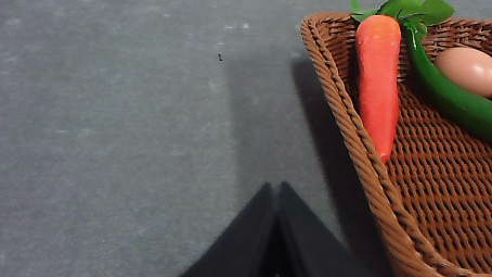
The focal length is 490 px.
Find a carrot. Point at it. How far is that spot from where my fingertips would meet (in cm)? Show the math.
Where the fingertips would meet: at (280, 196), depth ≈ 12.3 cm
Carrot: at (378, 34), depth ≈ 39.5 cm
Ahead = object depth − fingertip depth = 39.5 − 12.3 = 27.2 cm
Right of the fingertips ≈ 8.1 cm
Down from the fingertips ≈ -6.5 cm
Straight-line distance = √(ahead² + right² + down²) = √(27.2² + 8.1² + (-6.5)²) = 29.1 cm
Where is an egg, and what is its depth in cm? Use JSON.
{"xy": [467, 66], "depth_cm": 41.4}
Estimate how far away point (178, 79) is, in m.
0.437
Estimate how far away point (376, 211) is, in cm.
23.4
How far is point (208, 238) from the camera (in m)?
0.283
